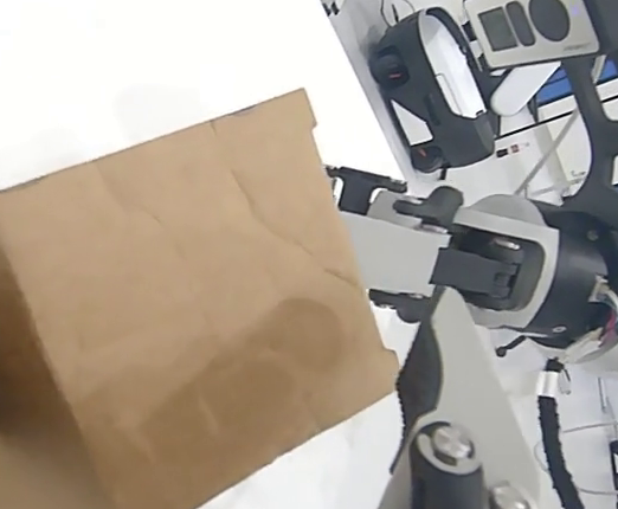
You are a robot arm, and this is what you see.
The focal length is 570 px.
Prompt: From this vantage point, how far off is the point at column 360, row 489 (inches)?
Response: Roughly 14.6 inches.

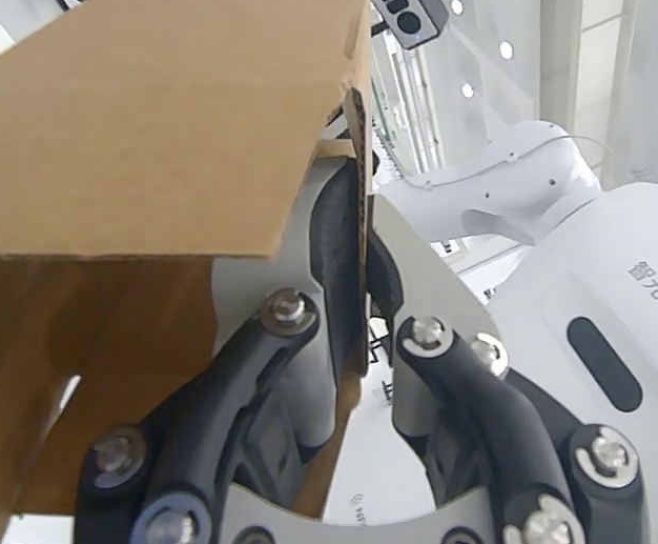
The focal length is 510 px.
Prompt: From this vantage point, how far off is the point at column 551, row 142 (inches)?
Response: Roughly 18.8 inches.

